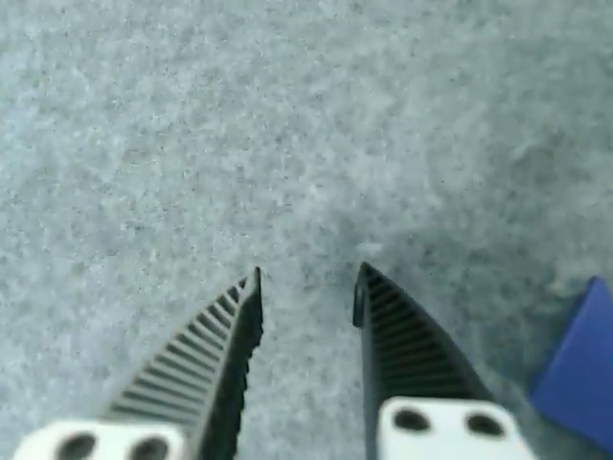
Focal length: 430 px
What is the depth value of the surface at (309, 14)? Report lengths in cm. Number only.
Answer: 17.6
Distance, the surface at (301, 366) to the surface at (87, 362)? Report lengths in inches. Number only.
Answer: 3.7
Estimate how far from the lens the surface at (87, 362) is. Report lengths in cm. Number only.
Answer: 18.7
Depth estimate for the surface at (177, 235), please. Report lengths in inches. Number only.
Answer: 7.2
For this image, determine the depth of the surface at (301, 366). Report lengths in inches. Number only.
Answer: 6.4
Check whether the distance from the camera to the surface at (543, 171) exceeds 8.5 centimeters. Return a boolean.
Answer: true
